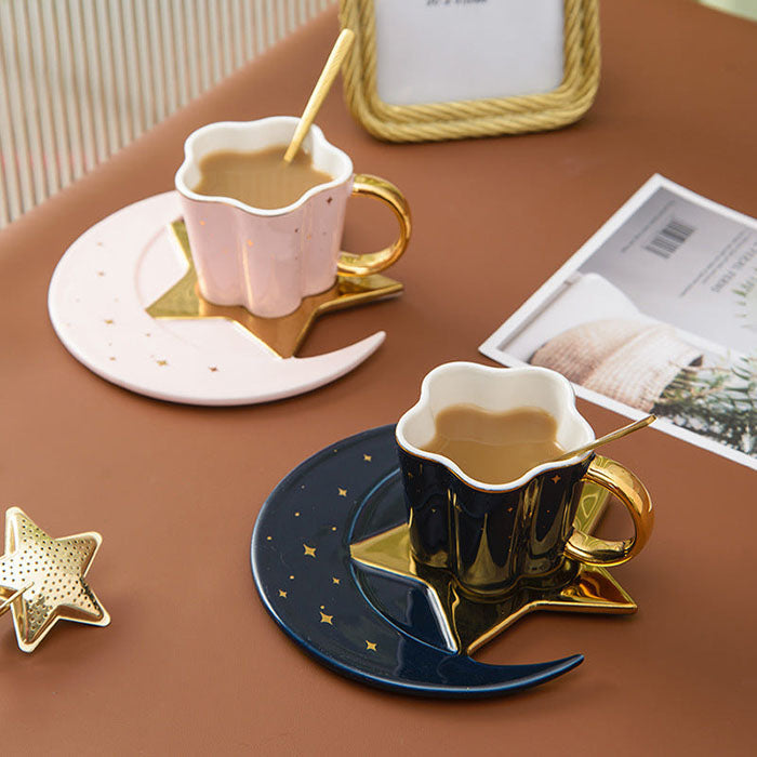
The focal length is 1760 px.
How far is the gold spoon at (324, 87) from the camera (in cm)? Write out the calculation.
Edge pixels: (351, 29), (287, 162)
Actual size across the view ≈ 7.7 cm
Size in pixels = √((351 − 287)² + (162 − 29)²) = 148 px
Distance from the camera = focal length × actual size / size in pixels = 1760 × 7.7 / 148 = 91.6 cm
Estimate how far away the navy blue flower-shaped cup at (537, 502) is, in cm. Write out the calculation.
Edge pixels: (405, 497), (651, 497)
Actual size across the view ≈ 11.0 cm
Size in pixels = 651 − 405 = 246 px
Distance from the camera = focal length × actual size / size in pixels = 1760 × 11.0 / 246 = 78.7 cm
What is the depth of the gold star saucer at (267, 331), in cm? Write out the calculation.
Edge pixels: (171, 226), (403, 291)
Actual size across the view ≈ 12.8 cm
Size in pixels = √((403 − 171)² + (291 − 226)²) = 241 px
Distance from the camera = focal length × actual size / size in pixels = 1760 × 12.8 / 241 = 93.5 cm
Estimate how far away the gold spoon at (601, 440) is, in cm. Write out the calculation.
Edge pixels: (558, 460), (655, 417)
Actual size across the view ≈ 4.6 cm
Size in pixels = √((655 − 558)² + (460 − 417)²) = 106 px
Distance from the camera = focal length × actual size / size in pixels = 1760 × 4.6 / 106 = 76.4 cm
